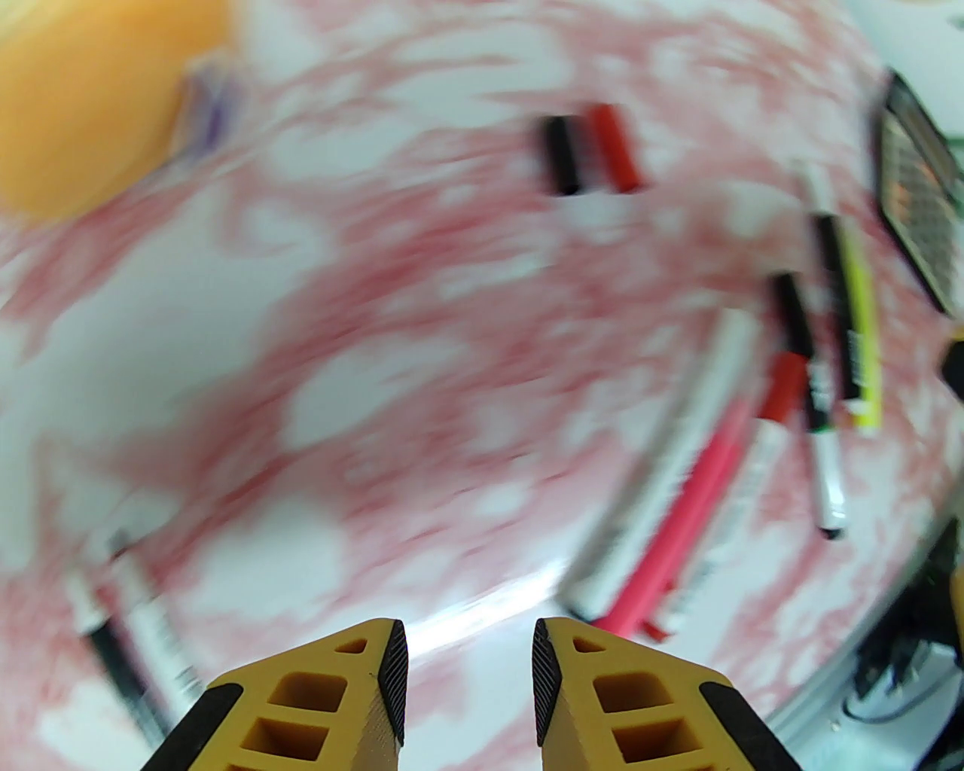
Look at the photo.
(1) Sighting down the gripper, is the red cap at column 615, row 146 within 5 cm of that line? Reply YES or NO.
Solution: NO.
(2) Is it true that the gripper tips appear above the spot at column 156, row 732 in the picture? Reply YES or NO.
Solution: YES.
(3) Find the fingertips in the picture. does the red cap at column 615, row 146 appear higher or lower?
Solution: In the picture, the red cap at column 615, row 146 appears higher than the fingertips.
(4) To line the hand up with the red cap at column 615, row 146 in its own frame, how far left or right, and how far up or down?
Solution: You'd move 0.070 m to the right and 0.086 m up.
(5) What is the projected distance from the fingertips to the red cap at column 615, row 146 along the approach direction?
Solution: That'd be 0.140 m.
